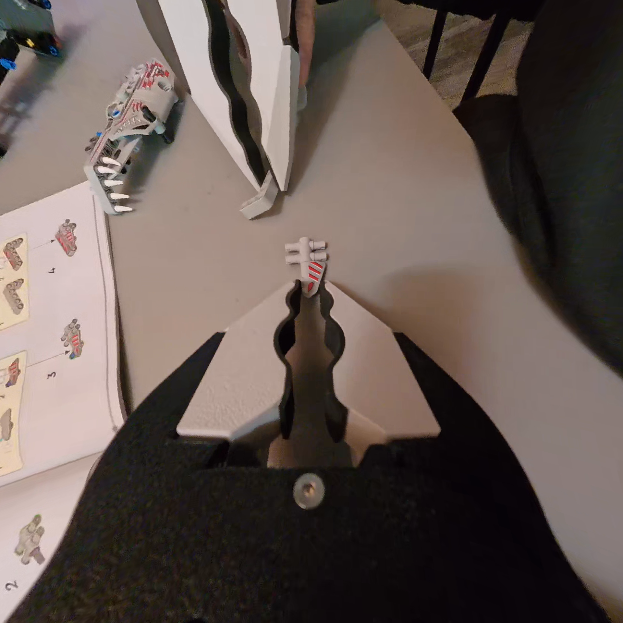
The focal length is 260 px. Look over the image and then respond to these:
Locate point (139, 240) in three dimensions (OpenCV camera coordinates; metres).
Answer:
(-0.118, -0.048, 0.180)

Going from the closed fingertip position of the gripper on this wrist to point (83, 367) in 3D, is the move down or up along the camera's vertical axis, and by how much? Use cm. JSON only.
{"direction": "down", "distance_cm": 4.8}

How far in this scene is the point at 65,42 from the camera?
0.246 m

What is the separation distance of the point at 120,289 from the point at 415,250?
189mm

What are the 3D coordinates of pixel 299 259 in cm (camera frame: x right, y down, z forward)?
(-0.7, -3.1, 15.4)

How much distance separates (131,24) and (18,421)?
0.339 metres

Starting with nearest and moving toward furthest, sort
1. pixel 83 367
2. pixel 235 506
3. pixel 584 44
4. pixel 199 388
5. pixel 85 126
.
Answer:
pixel 235 506 < pixel 199 388 < pixel 584 44 < pixel 83 367 < pixel 85 126

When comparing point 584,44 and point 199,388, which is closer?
point 199,388

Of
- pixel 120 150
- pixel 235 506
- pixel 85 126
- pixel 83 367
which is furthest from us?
pixel 85 126

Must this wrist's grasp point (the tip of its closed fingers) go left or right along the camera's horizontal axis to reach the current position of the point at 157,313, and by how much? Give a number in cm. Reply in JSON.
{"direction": "left", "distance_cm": 9.6}

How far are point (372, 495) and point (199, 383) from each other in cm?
5.4

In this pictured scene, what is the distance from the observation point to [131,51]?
230 millimetres

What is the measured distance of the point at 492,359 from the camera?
5.22 inches

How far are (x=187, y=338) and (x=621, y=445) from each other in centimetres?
22.1

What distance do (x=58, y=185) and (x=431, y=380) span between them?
0.944 ft

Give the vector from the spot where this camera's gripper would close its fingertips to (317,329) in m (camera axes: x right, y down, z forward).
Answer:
(0.003, 0.025, -0.004)

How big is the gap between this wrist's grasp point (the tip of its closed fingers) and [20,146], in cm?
28.1

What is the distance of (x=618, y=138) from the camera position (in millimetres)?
97

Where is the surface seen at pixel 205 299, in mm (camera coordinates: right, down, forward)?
(-65, -7, 162)

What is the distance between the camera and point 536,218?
0.130m

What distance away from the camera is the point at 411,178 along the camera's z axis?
0.164m

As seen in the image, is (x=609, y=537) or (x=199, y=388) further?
(x=609, y=537)

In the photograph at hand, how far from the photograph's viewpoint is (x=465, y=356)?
0.135 metres

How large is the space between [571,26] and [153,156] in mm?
244

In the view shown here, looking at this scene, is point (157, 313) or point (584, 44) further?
point (157, 313)

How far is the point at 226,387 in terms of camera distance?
2.96 inches

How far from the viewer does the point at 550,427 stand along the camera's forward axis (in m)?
0.122
